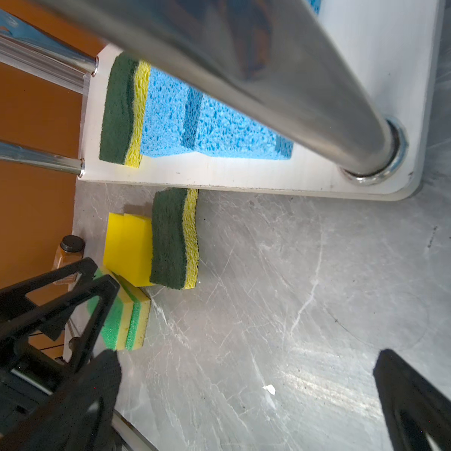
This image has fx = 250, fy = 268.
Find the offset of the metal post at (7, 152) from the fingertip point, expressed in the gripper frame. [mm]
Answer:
Left by 334 millimeters, up by 6 millimeters, forward by 294 millimeters.
